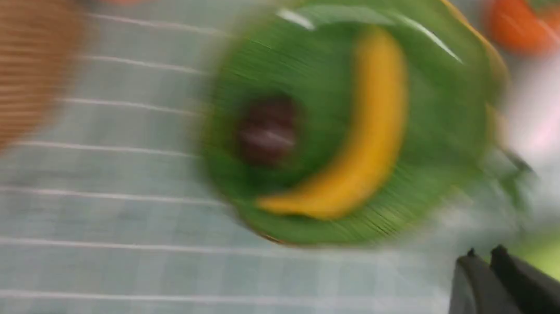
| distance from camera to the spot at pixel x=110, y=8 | 0.438 metres |
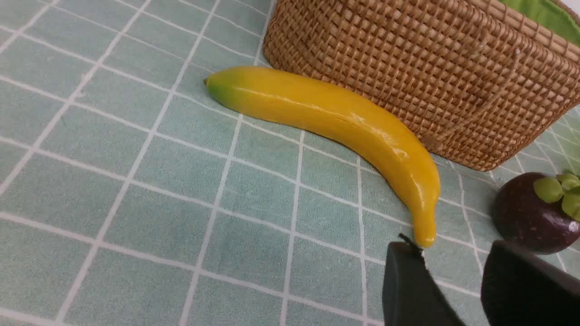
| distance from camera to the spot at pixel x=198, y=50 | 0.344 metres |
